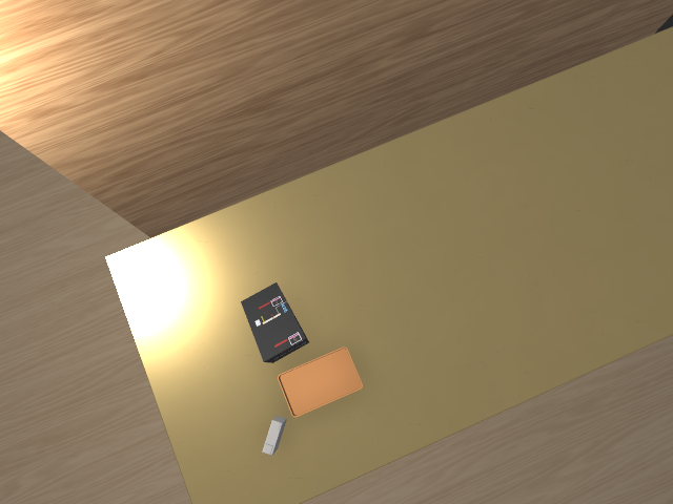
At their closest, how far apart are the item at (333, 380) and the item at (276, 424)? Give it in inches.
0.5

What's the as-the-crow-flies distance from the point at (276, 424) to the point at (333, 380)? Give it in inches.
5.5

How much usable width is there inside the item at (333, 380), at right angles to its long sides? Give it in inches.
2.8

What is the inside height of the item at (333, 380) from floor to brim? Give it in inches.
1.1

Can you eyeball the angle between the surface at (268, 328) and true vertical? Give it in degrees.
42

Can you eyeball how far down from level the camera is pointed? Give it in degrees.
78

